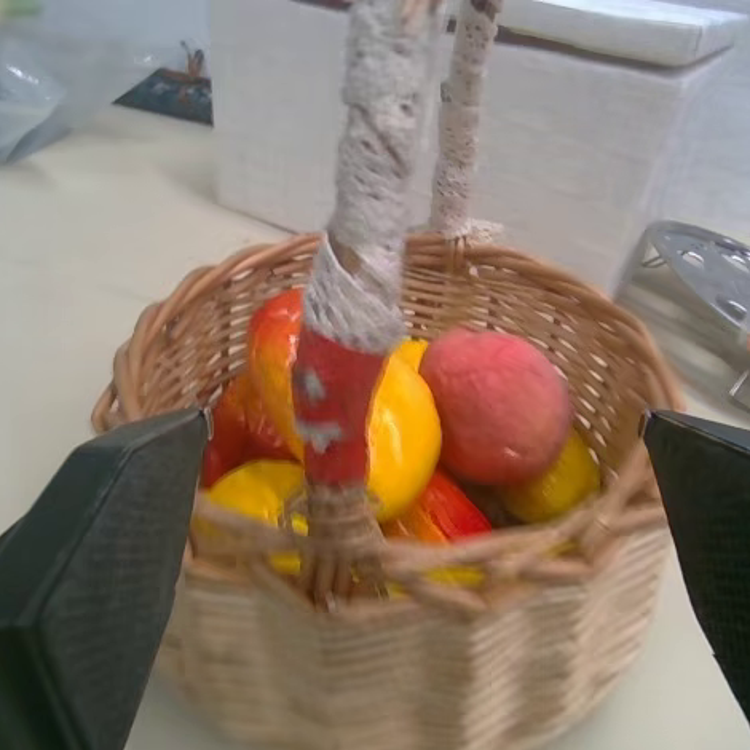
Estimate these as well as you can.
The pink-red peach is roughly 0.05 meters across.
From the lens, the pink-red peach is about 0.23 meters away.
